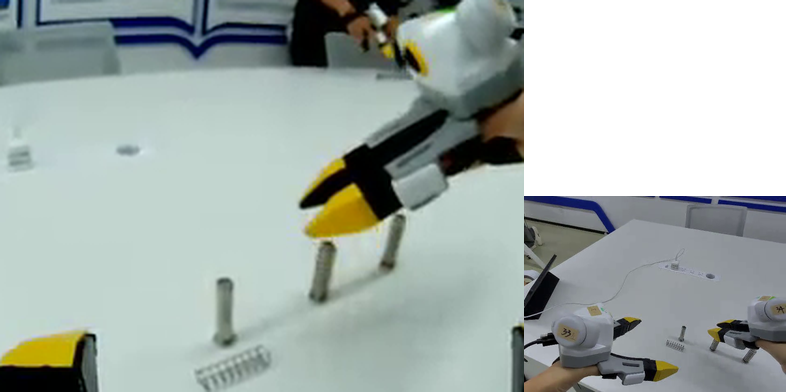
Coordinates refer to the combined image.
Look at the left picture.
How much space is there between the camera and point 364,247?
407 mm

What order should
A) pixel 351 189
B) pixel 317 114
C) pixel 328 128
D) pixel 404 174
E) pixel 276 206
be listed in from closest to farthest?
pixel 404 174 → pixel 351 189 → pixel 276 206 → pixel 328 128 → pixel 317 114

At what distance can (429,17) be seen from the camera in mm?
219

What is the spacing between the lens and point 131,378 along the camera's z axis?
0.244m

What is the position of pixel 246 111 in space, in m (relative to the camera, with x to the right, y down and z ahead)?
(-0.034, -0.178, 0.819)

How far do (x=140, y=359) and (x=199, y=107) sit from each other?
0.641 m

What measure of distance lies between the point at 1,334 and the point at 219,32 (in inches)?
93.86

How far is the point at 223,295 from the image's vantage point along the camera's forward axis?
258mm

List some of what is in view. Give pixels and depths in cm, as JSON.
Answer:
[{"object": "bare pin", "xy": [225, 310], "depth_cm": 26.5}]

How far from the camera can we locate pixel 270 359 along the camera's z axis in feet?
0.888

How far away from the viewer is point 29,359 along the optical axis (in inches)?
3.29

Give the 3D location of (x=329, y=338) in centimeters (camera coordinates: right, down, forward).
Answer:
(5.1, 11.3, 29.3)

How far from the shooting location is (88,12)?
1.856 metres

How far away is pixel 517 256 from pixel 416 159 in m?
0.275

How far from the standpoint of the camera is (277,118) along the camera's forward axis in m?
0.797

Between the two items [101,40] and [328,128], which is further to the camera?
[101,40]

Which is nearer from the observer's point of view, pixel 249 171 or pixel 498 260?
pixel 498 260
